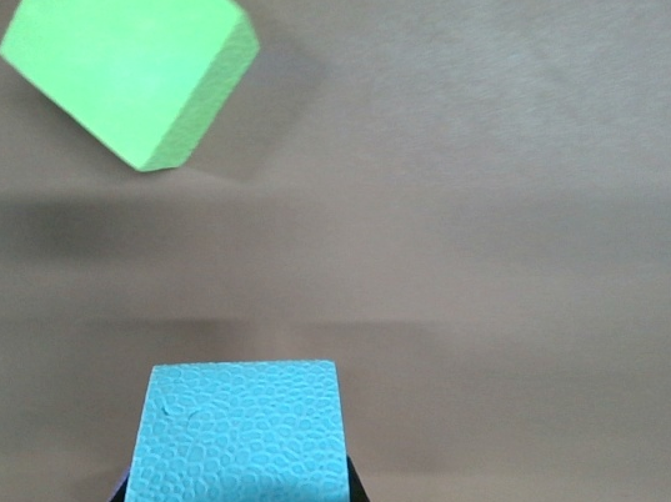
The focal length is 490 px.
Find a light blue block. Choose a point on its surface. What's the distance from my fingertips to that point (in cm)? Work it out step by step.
Where the fingertips would meet: at (246, 475), depth ≈ 16.4 cm
Light blue block: at (238, 497), depth ≈ 11.4 cm
Forward = object depth - fingertip depth = 11.4 - 16.4 = -5.0 cm
Right of the fingertips ≈ 0.1 cm
Down from the fingertips ≈ -1.3 cm
Distance = sqrt(forward^2 + right^2 + down^2) = sqrt((-5.0)^2 + 0.1^2 + (-1.3)^2) = 5.2 cm
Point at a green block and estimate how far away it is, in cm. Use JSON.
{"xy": [143, 69], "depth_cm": 15.3}
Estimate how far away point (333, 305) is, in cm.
23.7
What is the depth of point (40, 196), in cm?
22.9
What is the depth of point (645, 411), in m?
0.243
